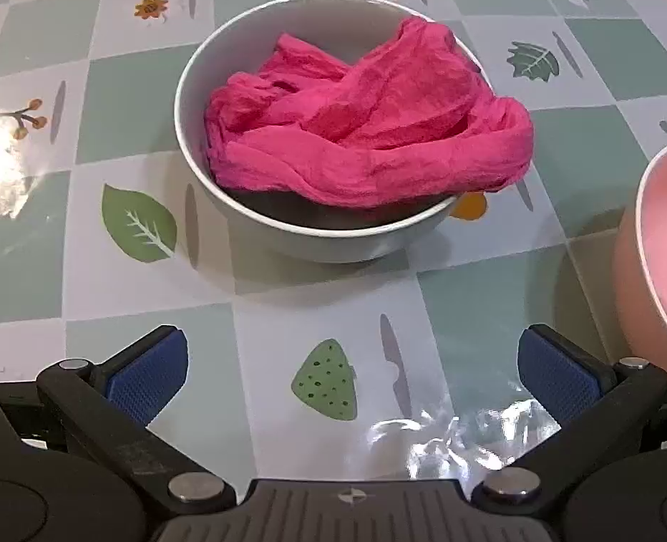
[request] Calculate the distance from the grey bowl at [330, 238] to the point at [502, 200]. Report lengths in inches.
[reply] approximately 5.8 in
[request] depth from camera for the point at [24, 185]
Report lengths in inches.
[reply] approximately 12.1 in
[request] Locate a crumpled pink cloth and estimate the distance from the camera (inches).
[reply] [371, 119], 9.5 in
